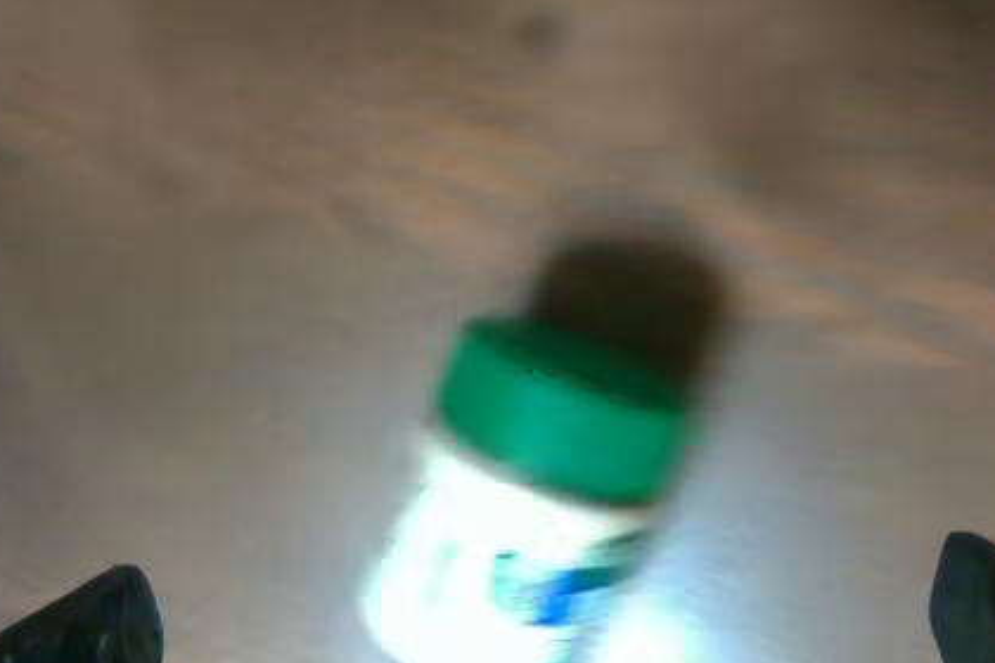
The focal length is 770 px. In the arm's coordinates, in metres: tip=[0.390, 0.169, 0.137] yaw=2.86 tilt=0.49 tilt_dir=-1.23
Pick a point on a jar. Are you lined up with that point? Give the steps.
Jar: at (557, 427)
Going straight down, the gripper lands at: (648, 467)
Error right in the picture ≈ -0.020 m
Error up in the picture ≈ 0.011 m
Picture right, in the arm's axes = (cos(yaw), sin(yaw)) = (cos(2.86), sin(2.86)) = (-0.961, 0.278)
Picture up, in the arm's axes = (-sin(yaw), cos(yaw)) = (-0.278, -0.961)
Move = error right × picture right + error up × picture up = -0.020 × (-0.961, 0.278) + 0.011 × (-0.278, -0.961) = (0.016, -0.016) m
Target = tip + move = (0.390, 0.169) + (0.016, -0.016) = (0.406, 0.153) m
Length of the move = √(0.016² + (-0.016)²) = 0.023 m
Lined up (within 0.02 m)? 0.023 ≥ 0.02, so no
